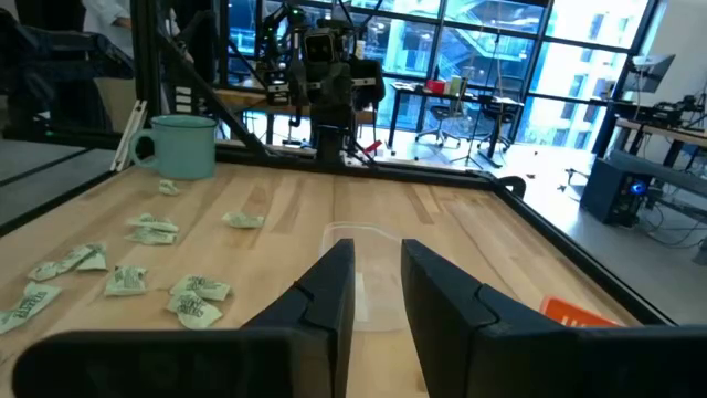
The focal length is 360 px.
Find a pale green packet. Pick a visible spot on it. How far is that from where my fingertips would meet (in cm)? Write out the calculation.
Where the fingertips would meet: at (386, 258), depth: about 10.9 cm
Pale green packet: at (197, 314), depth: about 31.5 cm
Forward = object depth - fingertip depth = 31.5 - 10.9 = 20.6 cm
Right of the fingertips: about -14.5 cm
Down from the fingertips: about 8.5 cm
Total distance = sqrt(forward^2 + right^2 + down^2) = sqrt(20.6^2 + (-14.5)^2 + 8.5^2) = 26.6 cm
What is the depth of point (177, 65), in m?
0.687
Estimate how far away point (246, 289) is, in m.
0.367
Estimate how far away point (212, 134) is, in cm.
62.6
